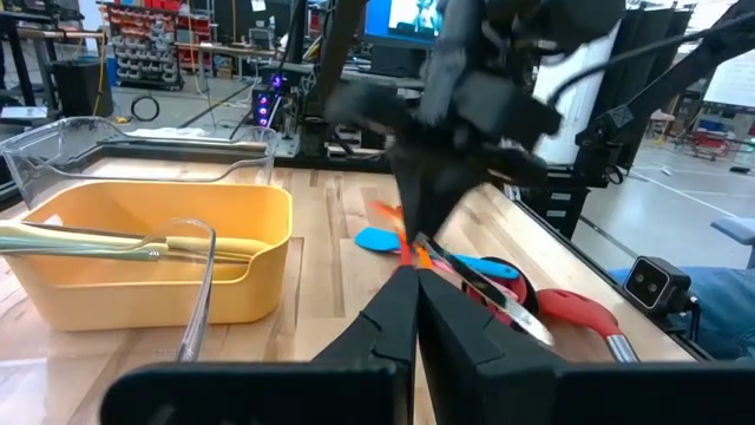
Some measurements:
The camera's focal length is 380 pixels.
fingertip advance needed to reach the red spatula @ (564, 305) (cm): 22.3
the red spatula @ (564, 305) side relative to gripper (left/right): right
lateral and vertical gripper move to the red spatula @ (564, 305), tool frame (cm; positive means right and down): 16.8, 15.3
